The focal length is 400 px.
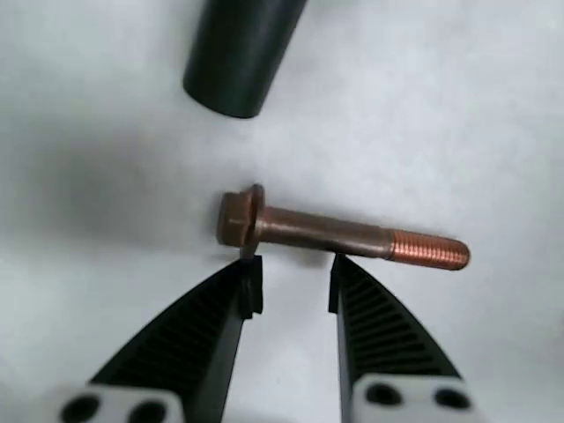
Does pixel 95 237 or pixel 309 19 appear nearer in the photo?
pixel 309 19

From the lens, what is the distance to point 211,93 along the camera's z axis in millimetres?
85

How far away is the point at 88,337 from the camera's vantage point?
14.9 centimetres

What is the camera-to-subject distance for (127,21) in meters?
0.09

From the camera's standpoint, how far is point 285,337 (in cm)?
15.0

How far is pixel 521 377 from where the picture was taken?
0.17 meters

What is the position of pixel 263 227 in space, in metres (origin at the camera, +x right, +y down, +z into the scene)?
(-0.005, 0.005, 0.111)

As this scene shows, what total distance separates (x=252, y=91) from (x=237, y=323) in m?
0.06

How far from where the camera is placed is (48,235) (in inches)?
4.80

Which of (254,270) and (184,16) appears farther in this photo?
(254,270)

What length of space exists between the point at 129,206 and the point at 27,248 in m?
0.04

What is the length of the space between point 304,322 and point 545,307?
0.09m

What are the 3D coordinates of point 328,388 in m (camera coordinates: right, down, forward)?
(0.020, 0.075, 0.168)

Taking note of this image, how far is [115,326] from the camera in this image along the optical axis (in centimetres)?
14.6

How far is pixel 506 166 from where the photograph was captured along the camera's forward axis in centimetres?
11.1

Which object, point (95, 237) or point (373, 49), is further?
point (95, 237)

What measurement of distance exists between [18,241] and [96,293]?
2.9 cm

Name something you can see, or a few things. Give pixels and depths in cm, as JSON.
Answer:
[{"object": "white tabletop", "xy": [457, 115], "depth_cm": 10.2}, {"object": "copper bolt", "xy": [334, 234], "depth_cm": 11.6}, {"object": "black sleeve", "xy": [239, 53], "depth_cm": 7.9}]
